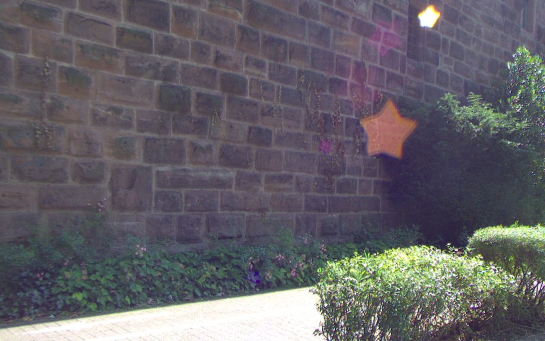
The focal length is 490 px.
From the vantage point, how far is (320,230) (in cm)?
991

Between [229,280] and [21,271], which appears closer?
[21,271]

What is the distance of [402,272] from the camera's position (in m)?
8.74

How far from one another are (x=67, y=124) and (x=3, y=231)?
158 cm

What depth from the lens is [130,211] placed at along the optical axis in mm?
7392

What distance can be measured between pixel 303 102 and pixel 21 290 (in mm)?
5892

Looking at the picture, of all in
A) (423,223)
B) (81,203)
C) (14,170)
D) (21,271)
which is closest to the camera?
(21,271)

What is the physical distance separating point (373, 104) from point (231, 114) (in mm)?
3891

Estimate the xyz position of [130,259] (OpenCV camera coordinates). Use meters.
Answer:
(-1.81, 1.10, 6.28)

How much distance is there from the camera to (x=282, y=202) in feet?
30.5

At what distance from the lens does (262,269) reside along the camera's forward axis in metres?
7.17

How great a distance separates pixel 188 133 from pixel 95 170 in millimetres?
1639

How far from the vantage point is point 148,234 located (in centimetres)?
757

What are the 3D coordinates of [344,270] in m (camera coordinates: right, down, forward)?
(1.21, 1.62, 8.17)

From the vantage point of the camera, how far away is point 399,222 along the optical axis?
11.6 meters

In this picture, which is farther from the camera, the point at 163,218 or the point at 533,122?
the point at 533,122

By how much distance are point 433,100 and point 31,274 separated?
8.57m

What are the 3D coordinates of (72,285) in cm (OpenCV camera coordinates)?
(-228, 127, 563)

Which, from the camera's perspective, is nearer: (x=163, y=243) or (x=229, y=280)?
(x=229, y=280)

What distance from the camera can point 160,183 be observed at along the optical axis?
771cm

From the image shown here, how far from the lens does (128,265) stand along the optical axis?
6.14m

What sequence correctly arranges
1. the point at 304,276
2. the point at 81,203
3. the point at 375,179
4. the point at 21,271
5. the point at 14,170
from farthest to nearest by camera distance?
the point at 375,179
the point at 304,276
the point at 81,203
the point at 14,170
the point at 21,271

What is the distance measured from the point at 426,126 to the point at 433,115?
0.88 ft
